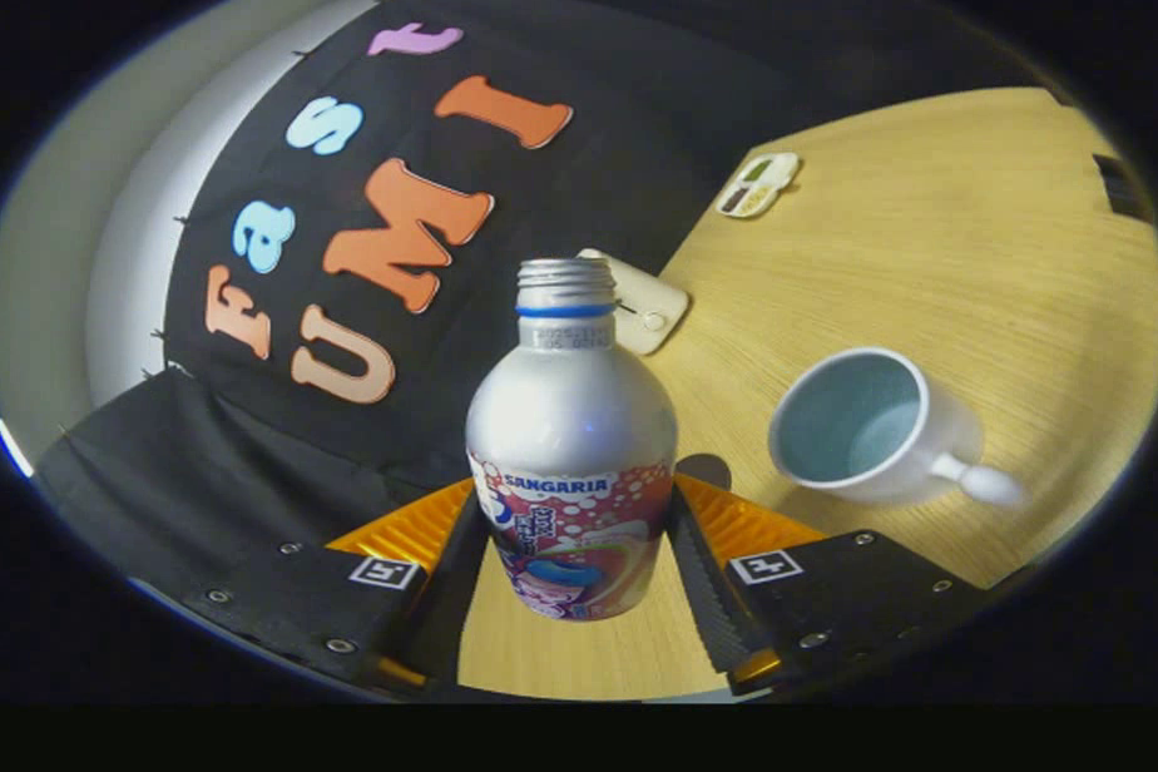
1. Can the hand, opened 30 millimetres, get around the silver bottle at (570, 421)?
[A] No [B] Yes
[A]
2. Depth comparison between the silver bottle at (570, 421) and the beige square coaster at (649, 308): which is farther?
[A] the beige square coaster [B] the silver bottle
[A]
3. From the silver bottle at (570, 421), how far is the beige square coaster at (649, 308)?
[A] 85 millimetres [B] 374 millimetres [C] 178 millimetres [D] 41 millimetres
[B]
